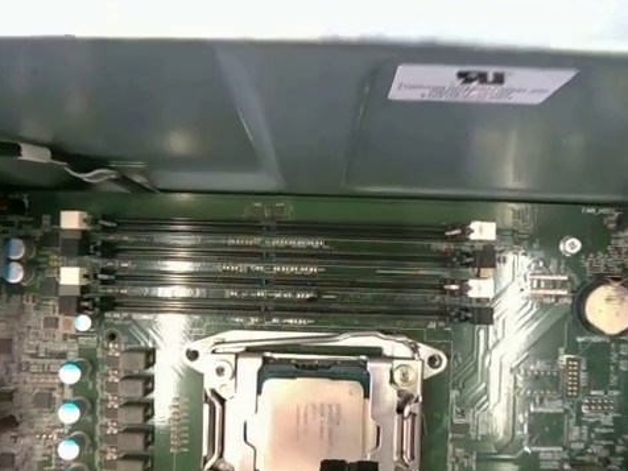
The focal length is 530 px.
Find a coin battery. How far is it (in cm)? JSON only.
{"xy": [608, 308], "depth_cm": 19.9}
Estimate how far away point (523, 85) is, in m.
0.093
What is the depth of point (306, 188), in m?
0.196
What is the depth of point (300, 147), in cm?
14.2
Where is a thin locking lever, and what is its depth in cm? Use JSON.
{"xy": [321, 338], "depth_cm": 20.2}
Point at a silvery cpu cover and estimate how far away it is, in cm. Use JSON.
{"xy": [227, 426], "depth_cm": 19.8}
